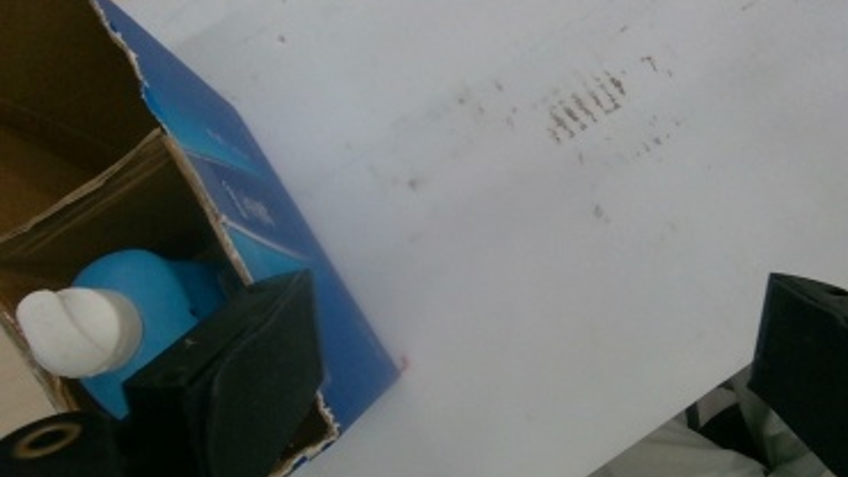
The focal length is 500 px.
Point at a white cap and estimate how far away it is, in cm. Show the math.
Position in the image: (74, 326)
Endpoints: (79, 287), (79, 377)
Size in the image = 377 - 287 = 90 px
Physical size ≈ 3.2 cm
Distance from the camera = focal length * physical size / size in the image = 500 * 3.2 / 90 = 17.8 cm
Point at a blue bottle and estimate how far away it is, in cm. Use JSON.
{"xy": [147, 285], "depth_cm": 20.4}
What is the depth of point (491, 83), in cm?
39.2
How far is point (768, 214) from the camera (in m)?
0.391
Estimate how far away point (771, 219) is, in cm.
39.1
